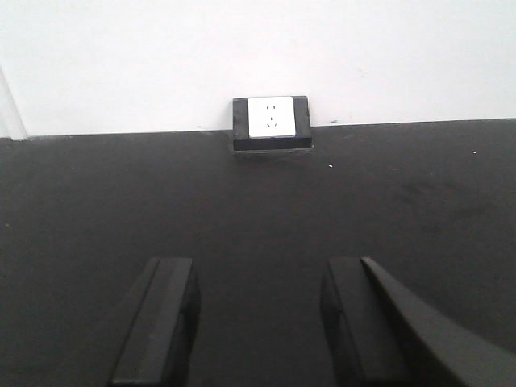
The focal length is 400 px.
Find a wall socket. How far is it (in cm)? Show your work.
Pixel: (271, 113)
Opposite edges: (249, 117), (294, 116)
Apparent size = sqrt((294 - 249)^2 + (117 - 116)^2) = 45 px
True size: about 8.5 cm
Distance from the camera = focal length * true size / apparent size = 400 * 8.5 / 45 = 75.6 cm
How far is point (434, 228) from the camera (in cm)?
55.0
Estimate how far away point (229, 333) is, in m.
0.42
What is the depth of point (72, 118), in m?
0.80
